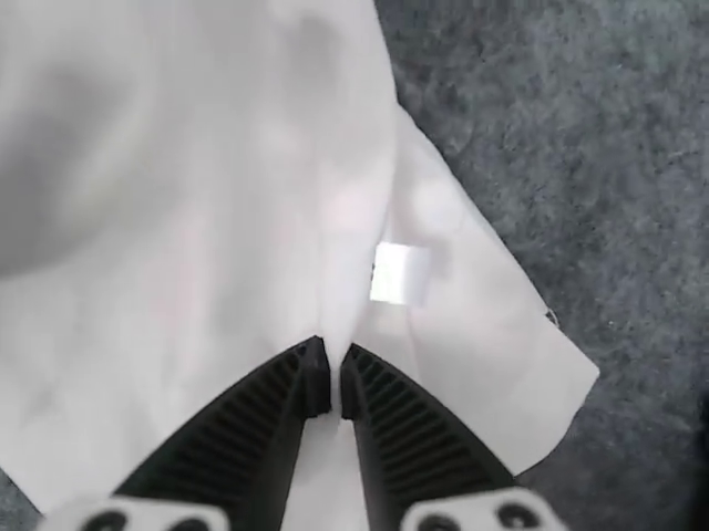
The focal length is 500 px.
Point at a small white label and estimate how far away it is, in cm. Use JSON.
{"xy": [399, 273], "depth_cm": 14.2}
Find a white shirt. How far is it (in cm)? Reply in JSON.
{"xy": [199, 221], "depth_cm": 13.6}
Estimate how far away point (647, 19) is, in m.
0.16
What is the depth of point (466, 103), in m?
0.15
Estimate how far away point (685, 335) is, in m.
0.18
